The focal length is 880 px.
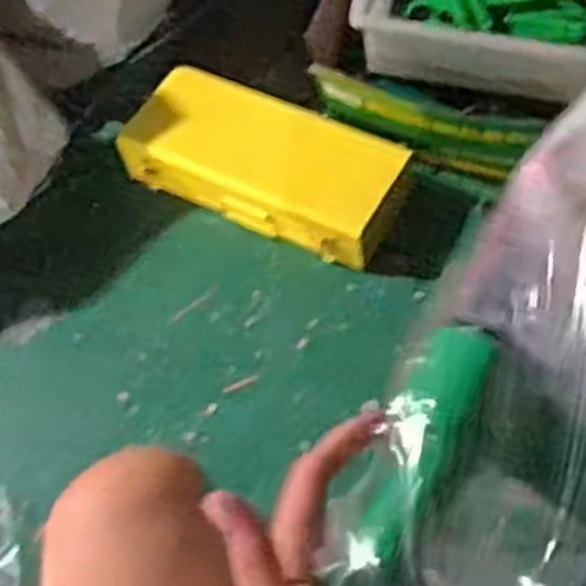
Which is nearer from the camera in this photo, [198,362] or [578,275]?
[578,275]

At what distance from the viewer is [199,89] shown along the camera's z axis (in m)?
1.19

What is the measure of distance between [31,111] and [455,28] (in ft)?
1.77

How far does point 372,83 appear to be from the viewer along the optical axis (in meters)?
1.10

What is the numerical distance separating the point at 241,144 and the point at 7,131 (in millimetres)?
280

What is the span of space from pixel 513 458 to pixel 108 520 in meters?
0.30

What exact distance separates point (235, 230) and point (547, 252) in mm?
782

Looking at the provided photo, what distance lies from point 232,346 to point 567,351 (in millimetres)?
730

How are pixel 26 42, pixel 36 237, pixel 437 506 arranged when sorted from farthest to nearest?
1. pixel 36 237
2. pixel 26 42
3. pixel 437 506

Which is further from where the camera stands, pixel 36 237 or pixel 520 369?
pixel 36 237

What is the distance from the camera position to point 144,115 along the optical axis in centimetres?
118.7

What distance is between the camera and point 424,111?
3.617 ft

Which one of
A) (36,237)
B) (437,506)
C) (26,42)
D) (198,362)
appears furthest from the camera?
(36,237)

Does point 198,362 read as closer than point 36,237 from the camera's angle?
Yes

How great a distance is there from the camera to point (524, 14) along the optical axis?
3.475ft

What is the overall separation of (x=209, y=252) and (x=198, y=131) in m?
0.16

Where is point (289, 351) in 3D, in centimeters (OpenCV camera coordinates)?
(-0.3, 7.3, 108.6)

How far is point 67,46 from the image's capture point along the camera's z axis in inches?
49.66

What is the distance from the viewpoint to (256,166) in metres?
1.15

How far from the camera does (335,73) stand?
43.60 inches

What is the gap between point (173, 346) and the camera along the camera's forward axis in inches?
43.27

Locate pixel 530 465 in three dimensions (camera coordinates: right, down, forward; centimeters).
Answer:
(10.6, 7.7, 38.3)

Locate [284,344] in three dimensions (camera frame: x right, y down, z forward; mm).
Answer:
(-10, 64, 1089)
